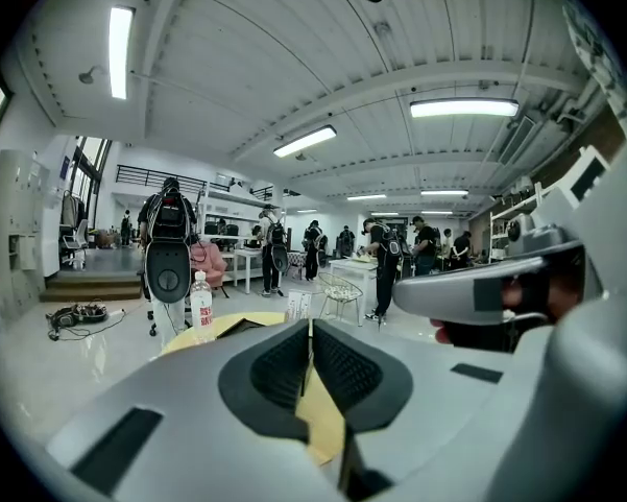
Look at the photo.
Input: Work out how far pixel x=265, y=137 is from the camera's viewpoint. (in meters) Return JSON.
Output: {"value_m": 2.175}
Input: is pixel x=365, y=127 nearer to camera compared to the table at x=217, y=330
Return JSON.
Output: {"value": false}
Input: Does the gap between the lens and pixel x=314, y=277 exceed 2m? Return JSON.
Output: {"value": true}
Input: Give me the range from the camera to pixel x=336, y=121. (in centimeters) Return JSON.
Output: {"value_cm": 191.9}
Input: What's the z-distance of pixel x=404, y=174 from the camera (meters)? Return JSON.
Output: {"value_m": 3.373}
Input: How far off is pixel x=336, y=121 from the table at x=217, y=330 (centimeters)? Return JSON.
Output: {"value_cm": 272.1}
